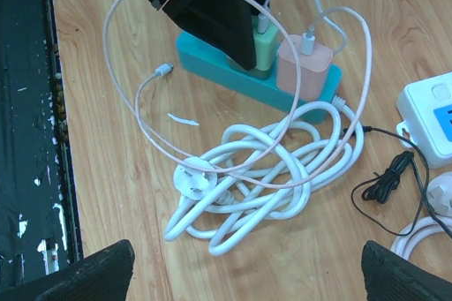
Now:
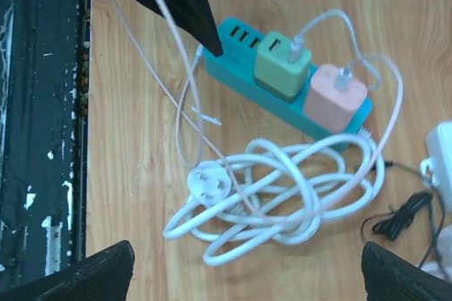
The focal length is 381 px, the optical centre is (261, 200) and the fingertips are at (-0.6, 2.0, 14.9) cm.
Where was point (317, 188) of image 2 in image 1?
[301, 159]
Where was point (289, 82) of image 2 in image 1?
[262, 53]
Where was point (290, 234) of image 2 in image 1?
[283, 209]
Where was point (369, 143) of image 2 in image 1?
[343, 110]
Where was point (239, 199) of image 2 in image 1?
[227, 187]
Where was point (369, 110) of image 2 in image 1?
[339, 76]
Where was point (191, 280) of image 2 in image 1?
[194, 278]
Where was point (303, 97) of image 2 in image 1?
[275, 70]
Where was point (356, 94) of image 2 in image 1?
[323, 55]
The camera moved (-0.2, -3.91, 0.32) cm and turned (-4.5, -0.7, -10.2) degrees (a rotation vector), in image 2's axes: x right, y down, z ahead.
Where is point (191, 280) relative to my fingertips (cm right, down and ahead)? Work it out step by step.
Same point in image 1: (194, 278)
Lens distortion: small
Corrected for the turn = (194, 278) rotated by (4.5, 0.7, 10.2) degrees = (190, 235)
Disparity in y = 235 − 280 = -45 px
Pixels from centre = 235 − 200 = 35 px
Depth = (focal length × move down − pixels from centre × move ahead) / disparity = (381 × (-3.91) − 35 × 0.32) / (-45) = (-1489.71 − 11.2) / (-45) = -1500.91 / (-45) = 33.4 cm
Right of the camera = (x − centre x) × depth / focal length = (191 − 261) × 33.4 / 381 = -6.1 cm
Down from the camera = (y − centre y) × depth / focal length = (280 − 200) × 33.4 / 381 = 7.0 cm
Offset = (right, down, depth) − fingertips = (-6.1, 7.0, 33.4) − (-0.6, 2.0, 14.9) = (-5.5, 5.0, 18.5) cm
Between the fingers? no
